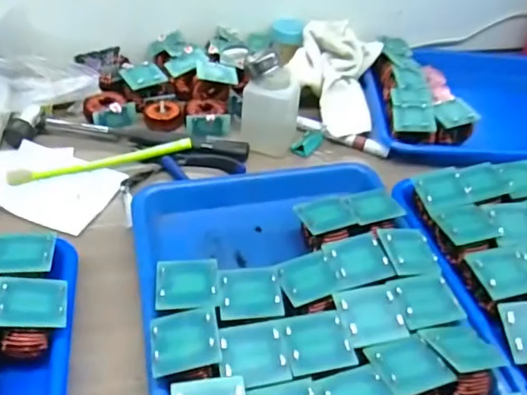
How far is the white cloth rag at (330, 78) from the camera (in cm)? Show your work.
Endpoints: (336, 21), (336, 137)
True span: about 14.6 cm
Span in pixels = 137 - 21 = 116 px
Focal length: about 510 px
Distance = focal length * true span / span in pixels = 510 * 14.6 / 116 = 64.2 cm
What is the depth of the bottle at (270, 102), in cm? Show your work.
Endpoints: (270, 49), (260, 153)
True span: about 11.6 cm
Span in pixels = sqrt((270 - 260)^2 + (153 - 49)^2) = 104 px
Distance = focal length * true span / span in pixels = 510 * 11.6 / 104 = 56.9 cm
